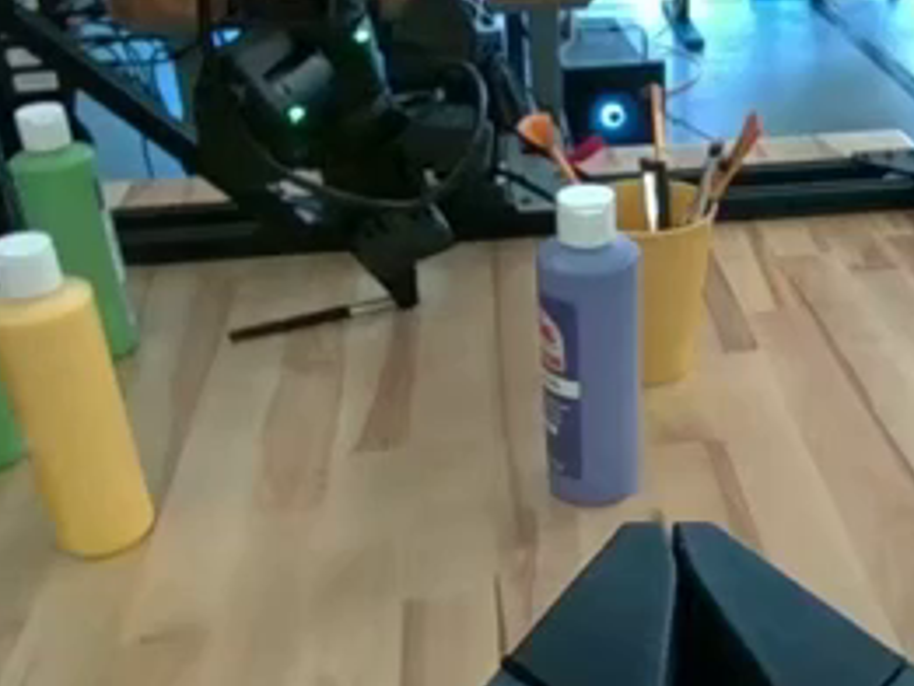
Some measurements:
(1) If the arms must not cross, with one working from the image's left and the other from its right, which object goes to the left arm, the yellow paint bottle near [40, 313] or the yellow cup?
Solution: the yellow paint bottle
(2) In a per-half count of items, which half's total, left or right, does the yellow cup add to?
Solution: right
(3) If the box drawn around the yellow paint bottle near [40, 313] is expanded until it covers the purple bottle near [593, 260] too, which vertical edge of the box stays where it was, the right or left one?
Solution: left
